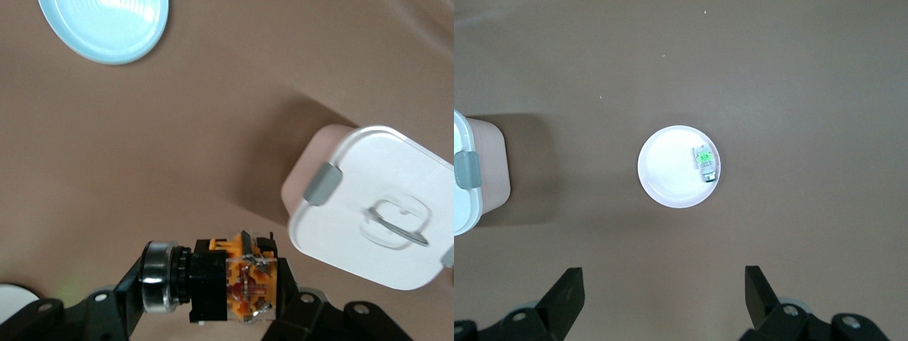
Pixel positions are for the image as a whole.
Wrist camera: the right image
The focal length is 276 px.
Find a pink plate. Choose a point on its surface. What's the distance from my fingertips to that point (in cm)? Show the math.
Where the fingertips would meet: at (664, 271), depth ≈ 16.4 cm
Pink plate: at (680, 166), depth ≈ 62.1 cm
Ahead = object depth - fingertip depth = 62.1 - 16.4 = 45.7 cm
Right of the fingertips ≈ 0.4 cm
Down from the fingertips ≈ -7.1 cm
Total distance = √(ahead² + right² + down²) = √(45.7² + 0.4² + (-7.1)²) = 46.2 cm
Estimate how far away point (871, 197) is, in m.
0.63
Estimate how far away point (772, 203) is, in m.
0.64
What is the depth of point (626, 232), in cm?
64.4
